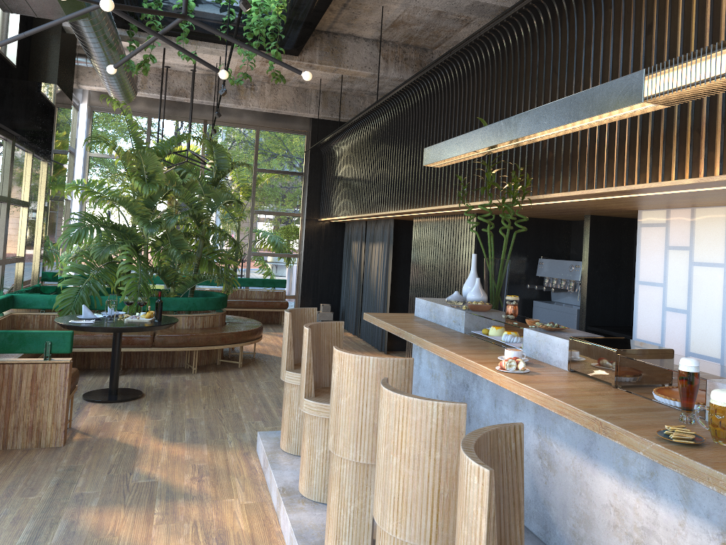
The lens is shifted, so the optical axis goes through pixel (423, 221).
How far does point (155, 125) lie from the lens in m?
11.6

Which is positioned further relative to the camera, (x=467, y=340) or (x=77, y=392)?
(x=77, y=392)

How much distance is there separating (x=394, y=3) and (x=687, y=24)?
4579 mm

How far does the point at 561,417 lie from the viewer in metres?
3.17

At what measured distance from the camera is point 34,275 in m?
7.21

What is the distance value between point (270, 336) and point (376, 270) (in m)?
2.19

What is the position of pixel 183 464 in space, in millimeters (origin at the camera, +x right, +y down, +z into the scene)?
(-1691, 1710, 4446)

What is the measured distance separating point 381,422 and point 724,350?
297 cm

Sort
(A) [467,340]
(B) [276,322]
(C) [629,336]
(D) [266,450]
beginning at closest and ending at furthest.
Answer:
(A) [467,340] < (D) [266,450] < (C) [629,336] < (B) [276,322]

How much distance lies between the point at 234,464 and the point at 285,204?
8311mm

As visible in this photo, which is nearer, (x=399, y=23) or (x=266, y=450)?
(x=266, y=450)

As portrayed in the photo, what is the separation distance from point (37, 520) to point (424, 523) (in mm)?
2629

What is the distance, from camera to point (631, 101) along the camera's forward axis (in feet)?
9.28

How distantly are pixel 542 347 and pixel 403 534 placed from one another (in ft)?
4.93

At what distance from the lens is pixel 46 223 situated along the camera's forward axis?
287 inches

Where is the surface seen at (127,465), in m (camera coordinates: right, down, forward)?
(-2.05, 1.69, 4.36)

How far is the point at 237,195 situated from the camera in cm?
1211

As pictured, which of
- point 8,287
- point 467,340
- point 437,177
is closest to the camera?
point 467,340

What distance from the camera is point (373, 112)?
8848mm

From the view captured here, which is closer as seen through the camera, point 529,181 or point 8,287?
point 529,181

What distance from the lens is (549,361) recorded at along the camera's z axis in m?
3.31

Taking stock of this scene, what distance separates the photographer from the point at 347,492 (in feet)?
9.50

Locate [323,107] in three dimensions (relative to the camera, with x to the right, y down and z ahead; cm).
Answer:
(-187, -215, 1183)
